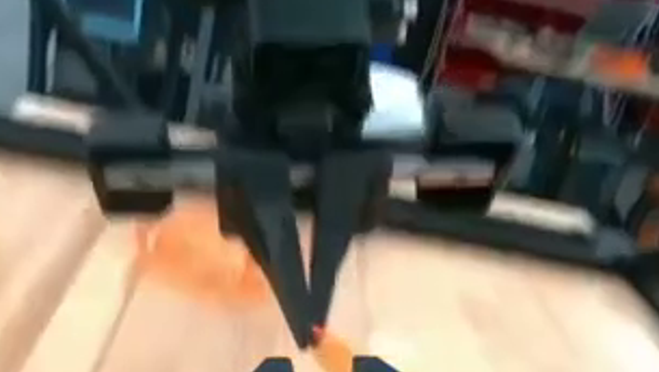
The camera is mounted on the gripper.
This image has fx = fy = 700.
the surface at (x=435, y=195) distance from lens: 338 mm
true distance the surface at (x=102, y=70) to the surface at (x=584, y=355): 511 mm
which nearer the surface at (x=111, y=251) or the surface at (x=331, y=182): the surface at (x=331, y=182)
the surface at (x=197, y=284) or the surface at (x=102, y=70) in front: the surface at (x=197, y=284)
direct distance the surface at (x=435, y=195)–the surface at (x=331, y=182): 69 mm
